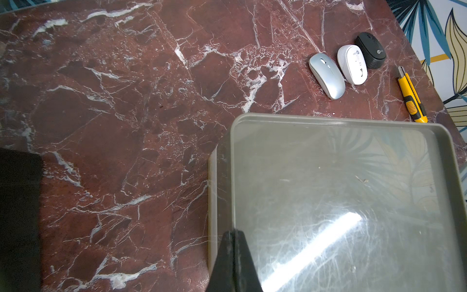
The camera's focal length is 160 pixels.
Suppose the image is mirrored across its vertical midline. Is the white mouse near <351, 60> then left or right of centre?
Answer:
left
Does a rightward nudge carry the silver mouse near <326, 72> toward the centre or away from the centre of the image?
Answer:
away from the centre
